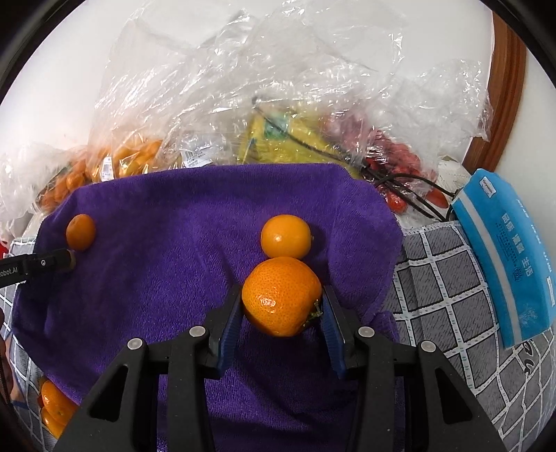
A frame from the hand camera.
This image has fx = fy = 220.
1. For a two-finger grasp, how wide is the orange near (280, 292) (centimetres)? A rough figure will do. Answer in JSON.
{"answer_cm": 4}
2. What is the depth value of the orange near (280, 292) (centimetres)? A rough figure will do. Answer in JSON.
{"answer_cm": 10}
